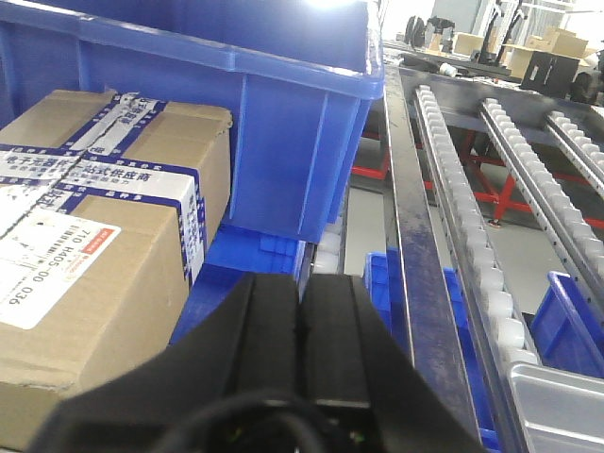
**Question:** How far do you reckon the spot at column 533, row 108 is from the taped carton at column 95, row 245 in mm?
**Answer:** 1191

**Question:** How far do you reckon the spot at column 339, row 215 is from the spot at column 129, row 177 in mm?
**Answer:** 225

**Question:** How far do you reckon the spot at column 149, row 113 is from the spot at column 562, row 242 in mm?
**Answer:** 534

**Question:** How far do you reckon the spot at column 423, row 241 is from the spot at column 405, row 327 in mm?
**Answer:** 105

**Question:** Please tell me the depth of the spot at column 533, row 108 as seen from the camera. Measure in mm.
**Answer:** 1163

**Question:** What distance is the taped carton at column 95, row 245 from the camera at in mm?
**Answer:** 236

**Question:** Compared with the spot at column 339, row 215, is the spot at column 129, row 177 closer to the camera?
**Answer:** Yes.

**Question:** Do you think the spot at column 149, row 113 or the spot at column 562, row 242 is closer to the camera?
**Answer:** spot at column 149, row 113

